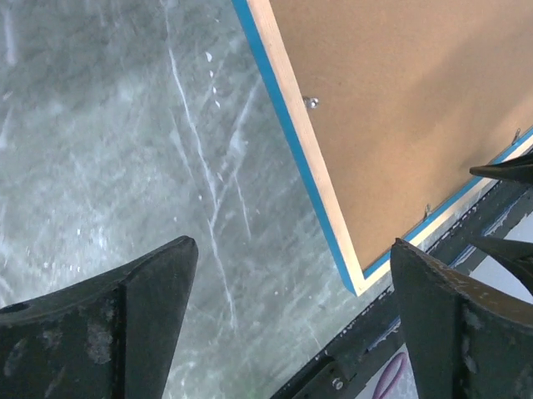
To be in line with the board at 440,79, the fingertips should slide 138 millimetres right.
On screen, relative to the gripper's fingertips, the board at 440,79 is higher.
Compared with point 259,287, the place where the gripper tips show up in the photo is higher.
